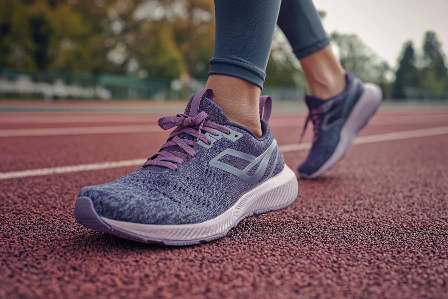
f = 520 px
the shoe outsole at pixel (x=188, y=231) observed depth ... 0.586 m
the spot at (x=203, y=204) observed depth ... 0.615 m
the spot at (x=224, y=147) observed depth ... 0.657 m
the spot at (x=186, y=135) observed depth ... 0.654 m
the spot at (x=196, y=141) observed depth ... 0.649 m
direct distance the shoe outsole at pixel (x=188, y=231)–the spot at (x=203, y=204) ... 0.043 m
